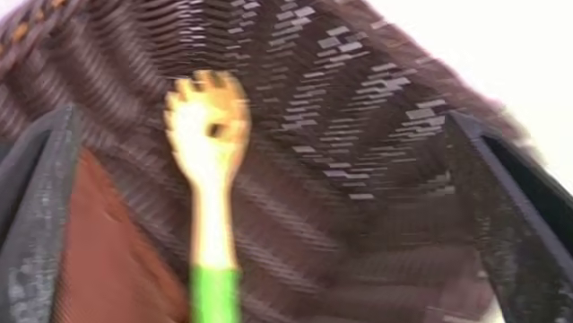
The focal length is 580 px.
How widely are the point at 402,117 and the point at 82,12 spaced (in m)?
0.135

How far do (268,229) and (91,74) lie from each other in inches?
4.49

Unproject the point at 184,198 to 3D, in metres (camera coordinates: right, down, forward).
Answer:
(-0.052, 0.019, 0.290)

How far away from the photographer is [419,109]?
23.2cm

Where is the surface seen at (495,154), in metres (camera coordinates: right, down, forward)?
(0.041, -0.001, 0.121)

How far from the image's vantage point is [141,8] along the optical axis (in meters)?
0.248

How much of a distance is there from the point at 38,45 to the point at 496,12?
272mm

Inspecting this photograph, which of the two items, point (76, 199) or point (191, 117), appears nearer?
point (76, 199)

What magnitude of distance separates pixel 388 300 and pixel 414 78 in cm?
8.6

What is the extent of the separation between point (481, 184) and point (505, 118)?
11.2cm

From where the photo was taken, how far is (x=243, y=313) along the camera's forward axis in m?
0.275

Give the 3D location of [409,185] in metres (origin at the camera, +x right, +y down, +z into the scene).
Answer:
(0.053, 0.010, 0.263)

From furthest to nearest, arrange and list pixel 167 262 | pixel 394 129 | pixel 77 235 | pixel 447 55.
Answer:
pixel 447 55, pixel 167 262, pixel 394 129, pixel 77 235

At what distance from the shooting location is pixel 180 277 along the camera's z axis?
27.6 cm

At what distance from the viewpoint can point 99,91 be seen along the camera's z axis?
261 mm

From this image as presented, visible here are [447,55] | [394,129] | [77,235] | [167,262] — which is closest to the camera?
[77,235]

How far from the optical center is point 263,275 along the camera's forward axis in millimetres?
283

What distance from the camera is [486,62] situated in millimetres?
350

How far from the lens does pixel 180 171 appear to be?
29.5 centimetres

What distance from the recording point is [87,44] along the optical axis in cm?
23.5

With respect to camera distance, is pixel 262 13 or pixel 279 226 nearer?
pixel 262 13

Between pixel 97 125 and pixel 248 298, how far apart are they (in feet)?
0.365
